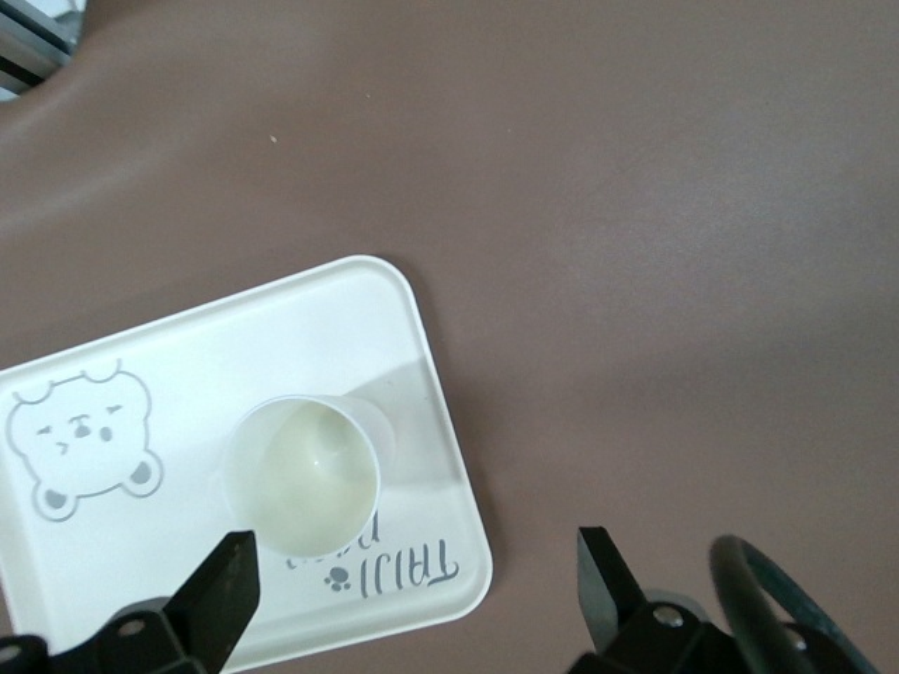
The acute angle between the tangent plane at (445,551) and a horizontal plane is 2°.
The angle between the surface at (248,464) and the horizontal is 81°.
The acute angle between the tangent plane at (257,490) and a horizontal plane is 81°.
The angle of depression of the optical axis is 83°.
